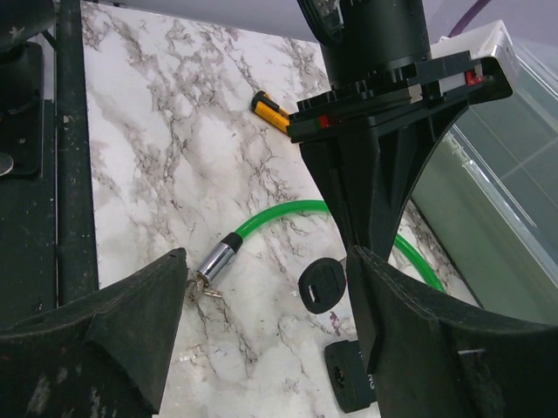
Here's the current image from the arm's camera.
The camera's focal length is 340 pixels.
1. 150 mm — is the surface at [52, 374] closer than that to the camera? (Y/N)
Y
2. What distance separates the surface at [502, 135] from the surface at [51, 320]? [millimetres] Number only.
436
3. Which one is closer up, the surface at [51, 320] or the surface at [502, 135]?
surface at [51, 320]
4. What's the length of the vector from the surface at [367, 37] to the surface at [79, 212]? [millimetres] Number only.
291
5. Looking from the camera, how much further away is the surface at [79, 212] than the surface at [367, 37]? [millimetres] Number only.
154
